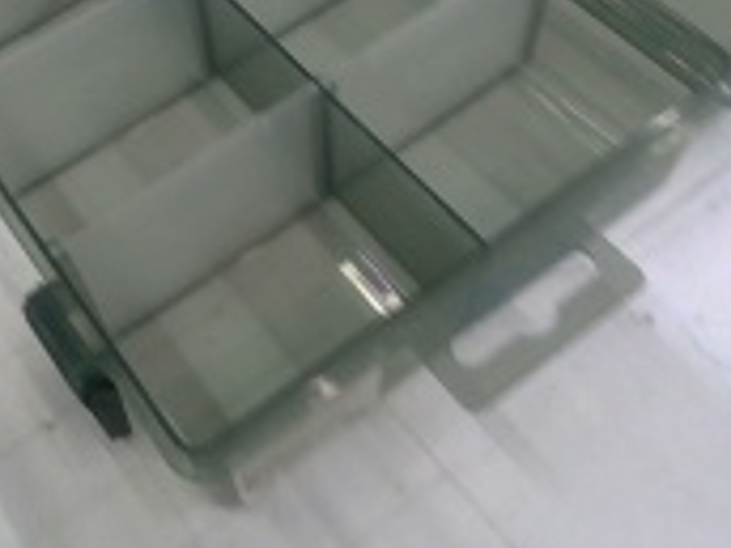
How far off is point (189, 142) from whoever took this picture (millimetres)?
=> 228
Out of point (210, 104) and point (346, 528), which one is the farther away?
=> point (210, 104)
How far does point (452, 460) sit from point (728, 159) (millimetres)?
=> 99
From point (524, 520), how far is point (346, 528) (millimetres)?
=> 34
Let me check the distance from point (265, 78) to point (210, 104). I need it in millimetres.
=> 33
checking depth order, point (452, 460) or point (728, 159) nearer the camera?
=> point (452, 460)
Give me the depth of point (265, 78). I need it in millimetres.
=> 204
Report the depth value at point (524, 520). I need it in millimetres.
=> 186
